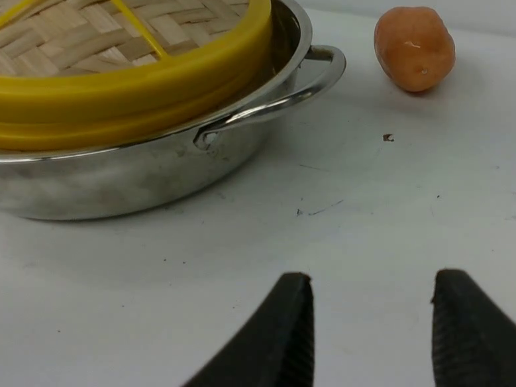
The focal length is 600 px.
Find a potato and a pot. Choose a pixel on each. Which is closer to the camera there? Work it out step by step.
Potato: pixel (415, 48), depth: about 41.1 cm
Pot: pixel (117, 175), depth: about 30.1 cm
Depths: 30.1 < 41.1
Closer to the camera: pot
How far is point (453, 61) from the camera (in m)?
0.424
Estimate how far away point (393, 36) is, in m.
0.418
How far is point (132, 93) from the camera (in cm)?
28.5
